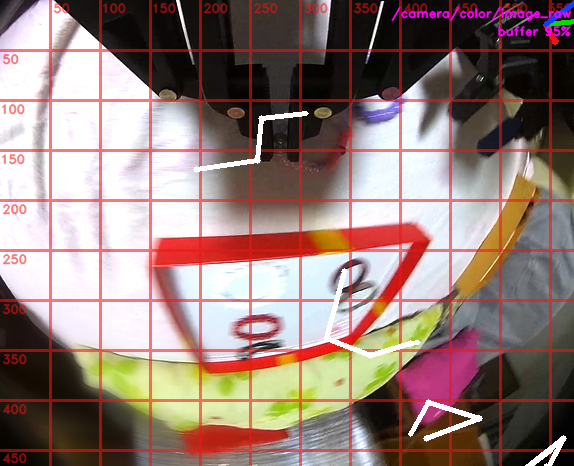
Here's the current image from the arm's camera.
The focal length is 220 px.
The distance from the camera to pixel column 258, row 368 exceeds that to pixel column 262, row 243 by 130mm.
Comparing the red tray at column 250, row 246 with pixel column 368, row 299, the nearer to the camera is the red tray at column 250, row 246.
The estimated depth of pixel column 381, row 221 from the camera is 203mm.
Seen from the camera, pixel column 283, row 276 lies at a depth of 202mm.
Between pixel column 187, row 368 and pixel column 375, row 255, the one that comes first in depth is pixel column 375, row 255.
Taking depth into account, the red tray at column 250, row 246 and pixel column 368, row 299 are 217mm apart.
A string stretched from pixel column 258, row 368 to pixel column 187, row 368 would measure 129mm.
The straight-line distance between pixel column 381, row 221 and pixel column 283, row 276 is 109mm.
